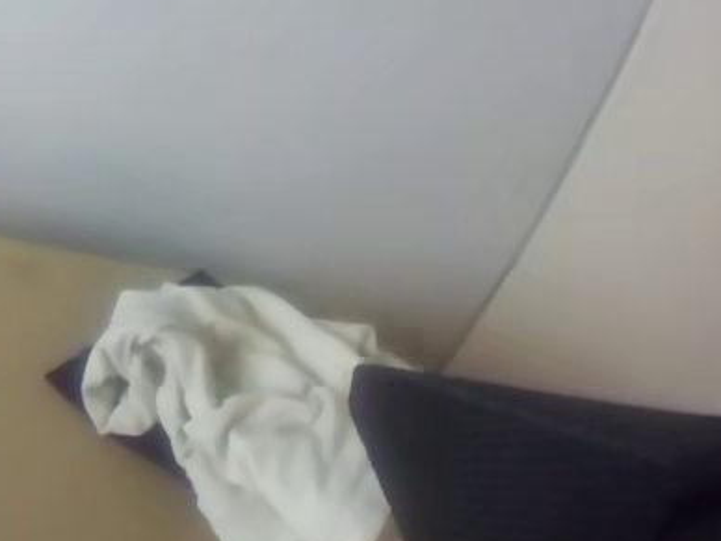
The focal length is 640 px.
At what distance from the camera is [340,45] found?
1.988ft

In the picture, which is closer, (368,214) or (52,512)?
(52,512)

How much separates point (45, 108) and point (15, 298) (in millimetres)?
202

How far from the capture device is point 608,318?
2.395 feet

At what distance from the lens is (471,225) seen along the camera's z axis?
2.654 feet

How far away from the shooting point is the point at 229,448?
37.1 cm

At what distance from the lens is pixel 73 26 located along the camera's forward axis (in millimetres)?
507

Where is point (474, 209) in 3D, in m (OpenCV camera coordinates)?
(0.145, -0.073, 0.793)

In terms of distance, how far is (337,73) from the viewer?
0.623m

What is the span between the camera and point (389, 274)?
81.7 centimetres

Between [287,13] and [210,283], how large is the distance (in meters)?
0.263

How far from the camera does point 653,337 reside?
26.28 inches

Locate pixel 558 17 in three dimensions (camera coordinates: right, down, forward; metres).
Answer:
(0.241, -0.271, 0.664)

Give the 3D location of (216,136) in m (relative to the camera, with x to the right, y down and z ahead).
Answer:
(-0.143, -0.135, 0.622)

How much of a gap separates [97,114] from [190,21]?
0.131 m

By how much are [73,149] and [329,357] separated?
35.1 cm

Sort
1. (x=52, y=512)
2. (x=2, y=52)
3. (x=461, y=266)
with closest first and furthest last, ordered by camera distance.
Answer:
(x=52, y=512)
(x=2, y=52)
(x=461, y=266)

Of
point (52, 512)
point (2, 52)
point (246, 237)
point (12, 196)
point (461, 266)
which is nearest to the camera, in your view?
point (52, 512)

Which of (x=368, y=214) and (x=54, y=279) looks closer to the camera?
(x=54, y=279)

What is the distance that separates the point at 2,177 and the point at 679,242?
0.733 m

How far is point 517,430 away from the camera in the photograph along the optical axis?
0.236 feet

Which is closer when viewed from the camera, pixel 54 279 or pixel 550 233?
pixel 54 279

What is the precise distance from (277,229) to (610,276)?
405 mm
